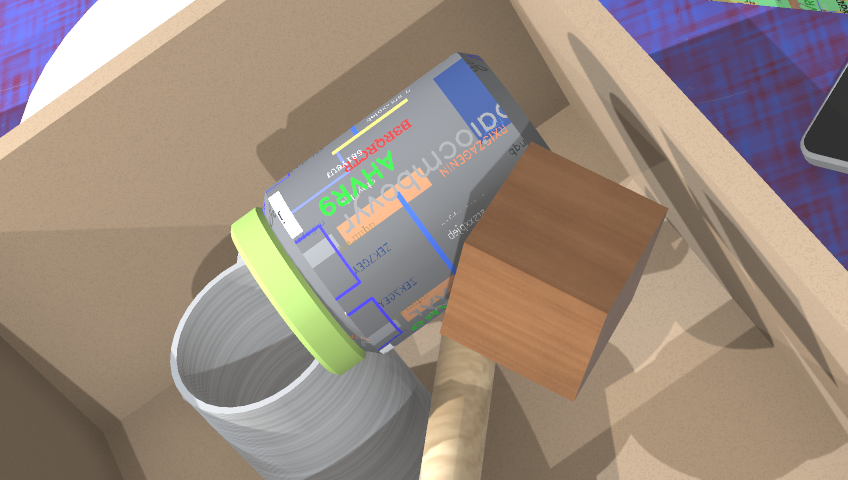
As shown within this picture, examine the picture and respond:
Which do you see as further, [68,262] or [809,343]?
[68,262]

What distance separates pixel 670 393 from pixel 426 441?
0.345ft

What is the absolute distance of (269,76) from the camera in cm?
85.1

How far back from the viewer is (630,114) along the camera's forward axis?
2.431 feet

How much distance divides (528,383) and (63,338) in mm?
216

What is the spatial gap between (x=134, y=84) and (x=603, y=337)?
264mm

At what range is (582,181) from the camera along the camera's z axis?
666mm

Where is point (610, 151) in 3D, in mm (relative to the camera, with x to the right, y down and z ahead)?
(86, -41, 903)

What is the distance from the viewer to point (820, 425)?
0.774 metres

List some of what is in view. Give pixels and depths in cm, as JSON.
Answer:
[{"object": "cube", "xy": [551, 270], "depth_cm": 64.0}]

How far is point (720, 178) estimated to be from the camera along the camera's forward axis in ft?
2.128

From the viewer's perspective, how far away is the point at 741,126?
2.906 feet

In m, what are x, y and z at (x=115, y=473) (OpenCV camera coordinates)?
(-0.144, 0.109, 0.909)

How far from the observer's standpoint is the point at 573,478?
809mm

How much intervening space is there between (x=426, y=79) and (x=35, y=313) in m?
0.250

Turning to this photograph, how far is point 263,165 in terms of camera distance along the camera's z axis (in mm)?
880

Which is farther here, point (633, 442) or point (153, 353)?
point (153, 353)
